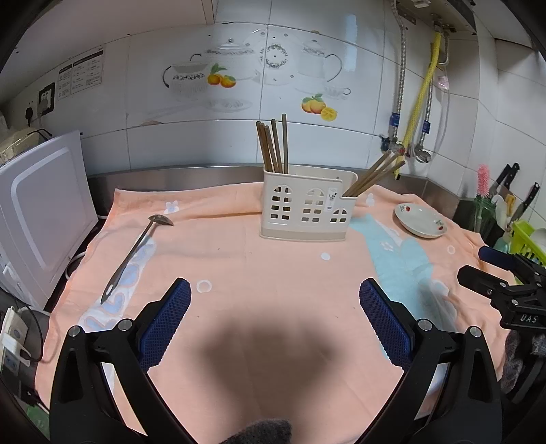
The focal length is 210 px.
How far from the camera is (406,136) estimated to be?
0.531 meters

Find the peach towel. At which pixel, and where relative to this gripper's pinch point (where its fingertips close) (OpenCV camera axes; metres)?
(259, 266), offset (-0.028, 0.046, 0.232)

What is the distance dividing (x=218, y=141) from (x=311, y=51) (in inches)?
12.62

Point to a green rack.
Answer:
[528,239]

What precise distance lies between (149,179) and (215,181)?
0.169 metres

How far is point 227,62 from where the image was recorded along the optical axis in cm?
36.2

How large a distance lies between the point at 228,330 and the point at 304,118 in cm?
47.6

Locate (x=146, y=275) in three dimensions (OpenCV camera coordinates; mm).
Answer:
(-213, 90, 294)

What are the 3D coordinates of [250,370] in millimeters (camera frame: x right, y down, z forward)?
(-29, 178, 204)

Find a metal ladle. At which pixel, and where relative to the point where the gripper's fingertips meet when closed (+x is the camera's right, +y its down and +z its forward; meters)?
[125, 264], offset (-0.267, 0.043, 0.170)

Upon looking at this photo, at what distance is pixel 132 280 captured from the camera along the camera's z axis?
0.277 m

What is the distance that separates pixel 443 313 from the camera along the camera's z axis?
26.6cm

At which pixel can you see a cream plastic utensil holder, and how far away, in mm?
[307,208], 402 mm

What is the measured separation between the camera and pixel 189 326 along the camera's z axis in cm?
24.4

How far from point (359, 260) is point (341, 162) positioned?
29.3cm

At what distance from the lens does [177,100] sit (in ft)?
1.255

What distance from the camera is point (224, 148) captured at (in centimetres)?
47.2

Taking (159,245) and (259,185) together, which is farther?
(259,185)

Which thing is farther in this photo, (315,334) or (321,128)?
(321,128)

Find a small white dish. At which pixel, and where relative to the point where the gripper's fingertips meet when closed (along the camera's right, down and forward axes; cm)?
[420, 220], offset (46.3, -3.5, 42.1)

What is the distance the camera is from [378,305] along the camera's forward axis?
8.3 centimetres

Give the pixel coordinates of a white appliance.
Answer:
(41,211)
